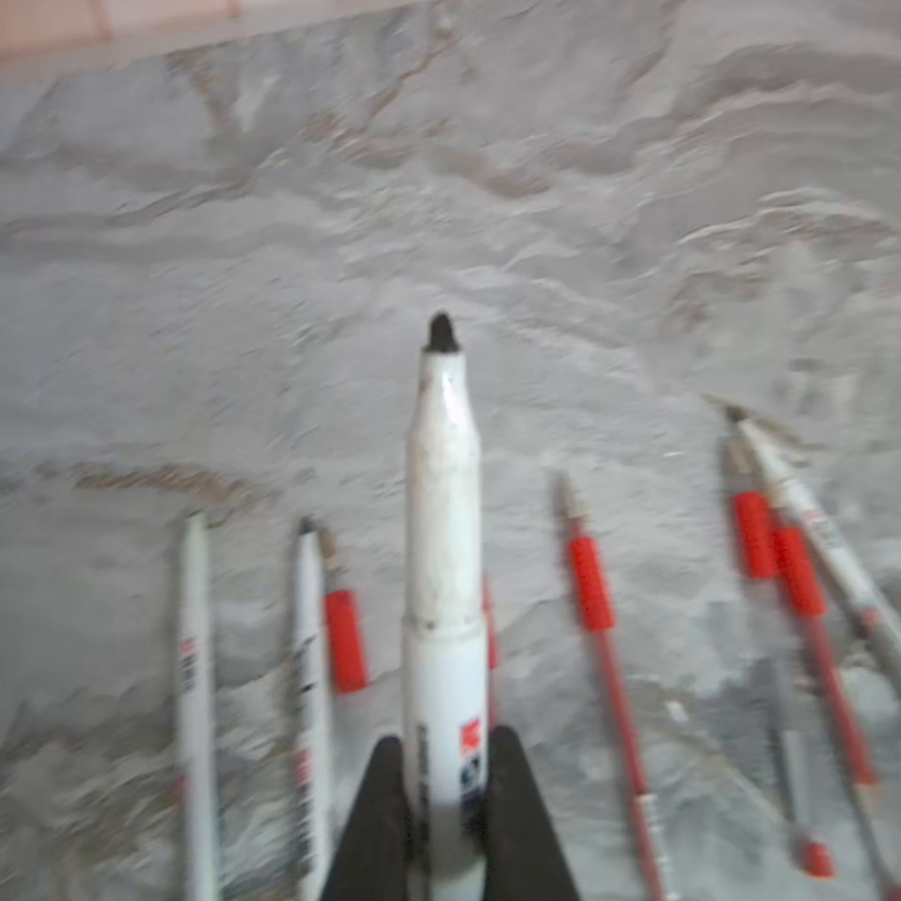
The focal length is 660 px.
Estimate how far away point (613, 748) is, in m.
0.213
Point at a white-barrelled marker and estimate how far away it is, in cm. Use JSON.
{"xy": [308, 593], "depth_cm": 22.0}
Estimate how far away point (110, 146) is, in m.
0.307
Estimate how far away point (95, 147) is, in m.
0.305
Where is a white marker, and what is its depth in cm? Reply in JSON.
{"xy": [446, 634], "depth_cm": 7.9}
